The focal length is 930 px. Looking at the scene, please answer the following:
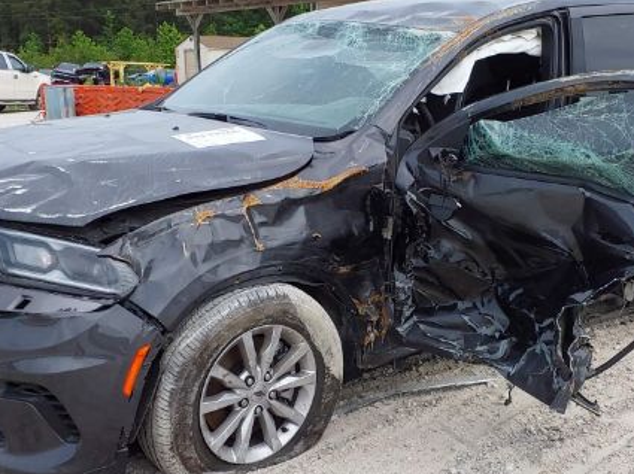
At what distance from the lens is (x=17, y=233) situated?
3148 mm

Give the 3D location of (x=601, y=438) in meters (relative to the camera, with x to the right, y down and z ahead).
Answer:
(1.21, 0.86, 3.85)

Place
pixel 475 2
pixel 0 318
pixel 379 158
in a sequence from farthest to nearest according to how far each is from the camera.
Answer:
pixel 475 2
pixel 379 158
pixel 0 318

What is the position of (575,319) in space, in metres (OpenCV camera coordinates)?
(0.98, 0.32, 3.49)

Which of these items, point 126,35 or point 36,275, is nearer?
point 36,275

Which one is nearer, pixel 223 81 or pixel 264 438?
pixel 264 438

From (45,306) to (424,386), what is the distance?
1.96 metres

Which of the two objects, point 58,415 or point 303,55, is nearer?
point 58,415

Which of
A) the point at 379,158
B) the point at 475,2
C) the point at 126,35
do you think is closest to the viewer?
the point at 379,158

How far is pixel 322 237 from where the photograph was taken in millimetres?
3511

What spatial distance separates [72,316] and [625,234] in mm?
1958

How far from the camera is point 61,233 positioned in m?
3.14

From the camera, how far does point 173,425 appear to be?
326 cm

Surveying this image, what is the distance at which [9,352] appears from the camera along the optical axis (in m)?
3.05

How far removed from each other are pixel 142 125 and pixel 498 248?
1574 mm

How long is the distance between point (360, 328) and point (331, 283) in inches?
10.1

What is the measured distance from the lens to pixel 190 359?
10.5ft

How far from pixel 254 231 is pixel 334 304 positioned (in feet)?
1.67

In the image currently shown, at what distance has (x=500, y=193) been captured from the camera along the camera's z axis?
11.5 feet

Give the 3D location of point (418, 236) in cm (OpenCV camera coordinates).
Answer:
(41, 0, 371)

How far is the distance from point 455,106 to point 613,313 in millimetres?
1269

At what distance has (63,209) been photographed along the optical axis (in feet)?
10.1

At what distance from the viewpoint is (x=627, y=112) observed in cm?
349
